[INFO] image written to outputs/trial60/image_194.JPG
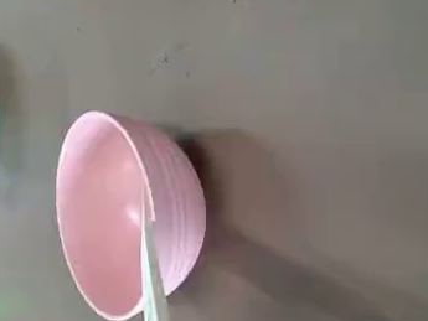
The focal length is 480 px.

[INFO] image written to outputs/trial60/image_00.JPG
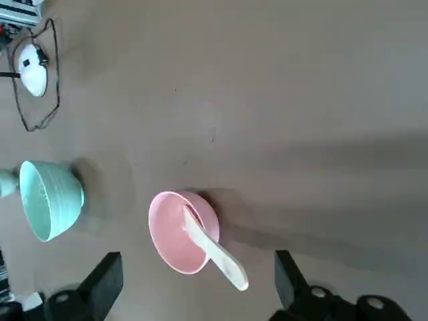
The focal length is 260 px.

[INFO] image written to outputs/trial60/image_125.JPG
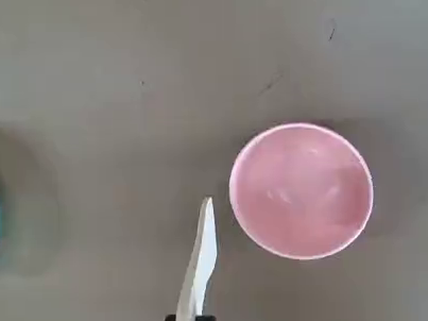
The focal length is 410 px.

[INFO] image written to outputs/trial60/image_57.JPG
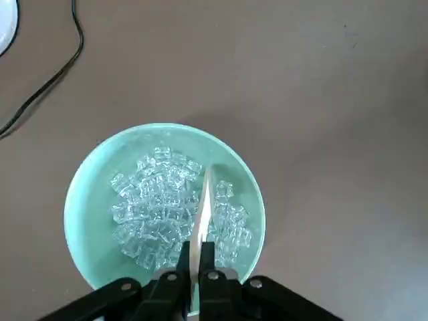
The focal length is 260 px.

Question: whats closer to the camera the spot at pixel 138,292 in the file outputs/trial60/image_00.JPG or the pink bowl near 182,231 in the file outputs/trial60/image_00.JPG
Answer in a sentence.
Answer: Between the spot at pixel 138,292 in the file outputs/trial60/image_00.JPG and the pink bowl near 182,231 in the file outputs/trial60/image_00.JPG, the lens is nearest to the pink bowl near 182,231 in the file outputs/trial60/image_00.JPG.

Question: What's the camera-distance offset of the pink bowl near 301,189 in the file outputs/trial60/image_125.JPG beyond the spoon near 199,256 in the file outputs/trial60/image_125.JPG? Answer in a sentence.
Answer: The pink bowl near 301,189 in the file outputs/trial60/image_125.JPG is farther from the camera than the spoon near 199,256 in the file outputs/trial60/image_125.JPG by 21.6 centimeters.

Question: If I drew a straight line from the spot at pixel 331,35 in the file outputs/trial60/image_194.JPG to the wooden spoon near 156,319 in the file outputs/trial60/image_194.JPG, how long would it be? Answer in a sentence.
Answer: The 3D distance between the spot at pixel 331,35 in the file outputs/trial60/image_194.JPG and the wooden spoon near 156,319 in the file outputs/trial60/image_194.JPG comes to 14.2 centimeters.

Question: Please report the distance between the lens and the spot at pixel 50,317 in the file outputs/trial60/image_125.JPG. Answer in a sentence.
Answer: The spot at pixel 50,317 in the file outputs/trial60/image_125.JPG appears at a camera distance of 56.2 centimeters.

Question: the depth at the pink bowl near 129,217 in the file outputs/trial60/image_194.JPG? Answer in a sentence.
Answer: The range from the camera to the pink bowl near 129,217 in the file outputs/trial60/image_194.JPG is 32.2 centimeters.

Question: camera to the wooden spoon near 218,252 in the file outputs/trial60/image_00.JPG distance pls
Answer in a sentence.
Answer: The wooden spoon near 218,252 in the file outputs/trial60/image_00.JPG lies at roughly 27.4 centimeters from the camera.

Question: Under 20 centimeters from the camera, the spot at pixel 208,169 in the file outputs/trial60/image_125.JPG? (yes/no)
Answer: no

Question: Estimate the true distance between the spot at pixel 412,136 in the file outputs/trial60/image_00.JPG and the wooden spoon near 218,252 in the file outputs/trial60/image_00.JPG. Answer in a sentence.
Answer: As the crow flies, the spot at pixel 412,136 in the file outputs/trial60/image_00.JPG to the wooden spoon near 218,252 in the file outputs/trial60/image_00.JPG is 21.1 centimeters.

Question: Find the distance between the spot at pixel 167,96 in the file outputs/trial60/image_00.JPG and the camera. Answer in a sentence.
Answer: Seen from the camera, the spot at pixel 167,96 in the file outputs/trial60/image_00.JPG lies at a depth of 41.1 centimeters.

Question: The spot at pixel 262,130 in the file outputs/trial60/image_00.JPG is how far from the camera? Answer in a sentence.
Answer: The spot at pixel 262,130 in the file outputs/trial60/image_00.JPG appears at a camera distance of 31.5 centimeters.

